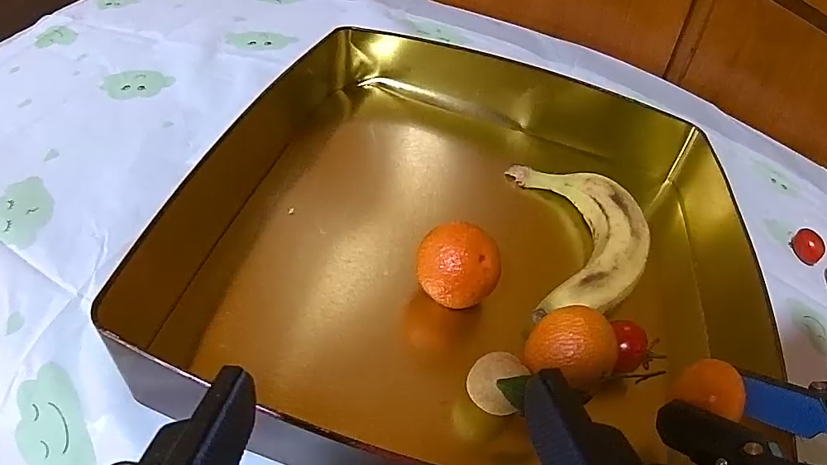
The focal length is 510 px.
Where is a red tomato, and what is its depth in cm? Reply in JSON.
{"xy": [633, 347], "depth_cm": 20.9}
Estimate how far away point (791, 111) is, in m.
0.442
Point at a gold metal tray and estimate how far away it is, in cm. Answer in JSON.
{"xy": [275, 265], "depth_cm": 24.6}
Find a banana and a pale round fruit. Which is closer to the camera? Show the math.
Banana: at (620, 232), depth ~ 25.2 cm
Pale round fruit: at (496, 366), depth ~ 19.4 cm
Depths: 19.4 < 25.2
Closer to the camera: pale round fruit
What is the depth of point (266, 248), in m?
0.253
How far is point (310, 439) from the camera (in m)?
0.142
